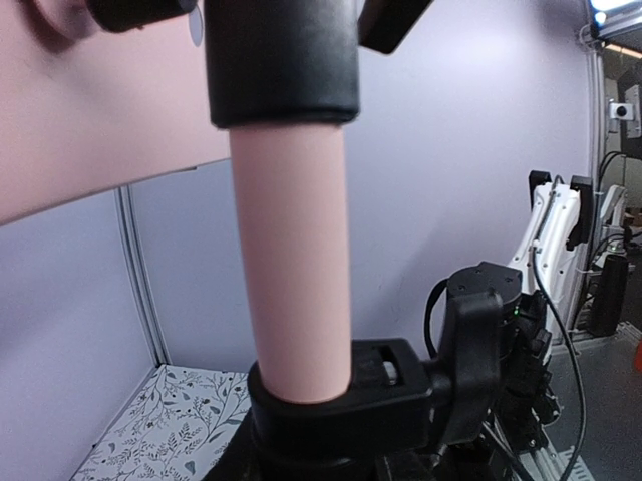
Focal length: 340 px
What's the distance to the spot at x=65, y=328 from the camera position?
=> About 473 mm.
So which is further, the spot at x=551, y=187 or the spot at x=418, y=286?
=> The spot at x=418, y=286.
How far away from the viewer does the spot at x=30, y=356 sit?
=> About 380 mm.
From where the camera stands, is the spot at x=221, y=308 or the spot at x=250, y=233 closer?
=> The spot at x=250, y=233.
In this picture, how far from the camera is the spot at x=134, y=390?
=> About 637 mm.
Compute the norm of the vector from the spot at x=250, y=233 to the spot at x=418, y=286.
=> About 670 mm.
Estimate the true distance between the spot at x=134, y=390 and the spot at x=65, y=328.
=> About 248 mm.
